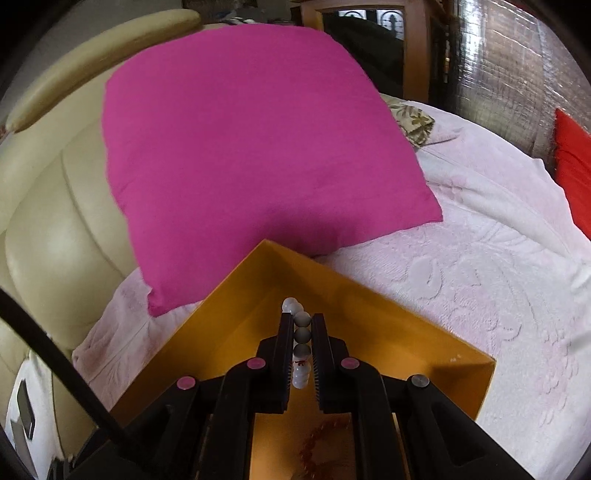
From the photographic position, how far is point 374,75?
1.605ft

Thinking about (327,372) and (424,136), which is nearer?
(327,372)

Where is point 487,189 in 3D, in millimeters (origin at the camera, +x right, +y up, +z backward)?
(307, 114, -262)

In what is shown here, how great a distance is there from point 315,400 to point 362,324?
0.233ft

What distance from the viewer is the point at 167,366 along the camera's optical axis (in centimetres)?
14.1

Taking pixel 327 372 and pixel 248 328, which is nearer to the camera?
pixel 327 372

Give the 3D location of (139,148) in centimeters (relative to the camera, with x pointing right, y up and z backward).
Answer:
(-14.2, 9.9, -14.6)

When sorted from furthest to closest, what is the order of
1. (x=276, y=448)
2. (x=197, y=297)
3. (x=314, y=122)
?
(x=197, y=297) → (x=314, y=122) → (x=276, y=448)

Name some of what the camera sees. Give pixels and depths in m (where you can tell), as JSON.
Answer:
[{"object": "bracelet", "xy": [300, 339]}, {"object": "tray", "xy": [424, 339], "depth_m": 0.127}, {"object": "pink blanket", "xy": [498, 266]}, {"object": "red cushion", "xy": [572, 170]}]

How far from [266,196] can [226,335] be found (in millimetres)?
124

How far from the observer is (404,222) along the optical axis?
0.785ft

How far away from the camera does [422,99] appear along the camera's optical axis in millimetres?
457

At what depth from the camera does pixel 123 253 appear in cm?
23.4

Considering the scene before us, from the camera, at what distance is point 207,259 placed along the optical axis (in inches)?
6.97

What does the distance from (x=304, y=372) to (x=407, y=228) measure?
0.689 ft

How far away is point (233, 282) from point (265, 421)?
11.4 cm

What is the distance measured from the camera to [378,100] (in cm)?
22.0

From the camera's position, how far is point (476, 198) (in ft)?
0.901
